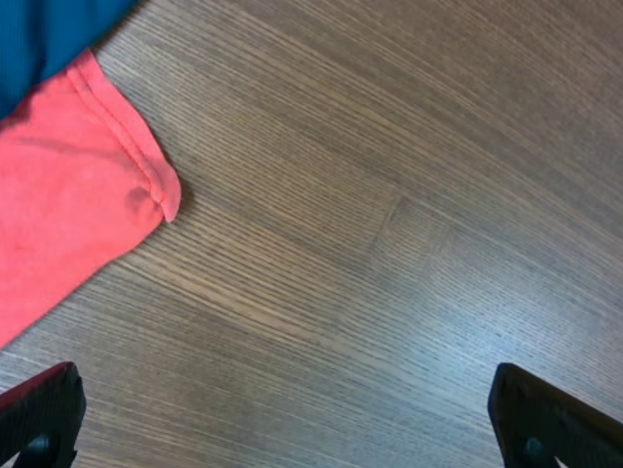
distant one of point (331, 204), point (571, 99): Point (571, 99).
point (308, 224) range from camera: 0.221 metres.
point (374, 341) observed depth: 0.238 metres.
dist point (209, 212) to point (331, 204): 0.064 metres.
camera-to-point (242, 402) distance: 0.218 metres.
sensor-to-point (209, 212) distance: 0.205 metres.
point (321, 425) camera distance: 0.232 metres.
